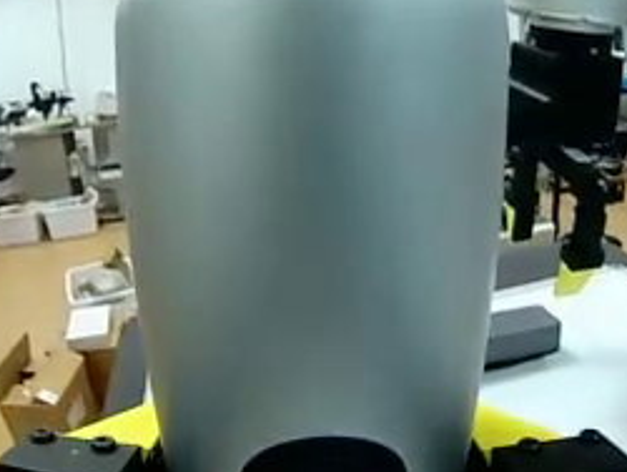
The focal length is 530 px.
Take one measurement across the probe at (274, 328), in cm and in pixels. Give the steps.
Actual size ≈ 5.3 cm
Endpoints: (141, 328), (487, 328)
Apparent size = 487 - 141 = 346 px
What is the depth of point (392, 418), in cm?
7.1
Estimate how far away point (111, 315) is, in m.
1.673
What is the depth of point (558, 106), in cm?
31.6
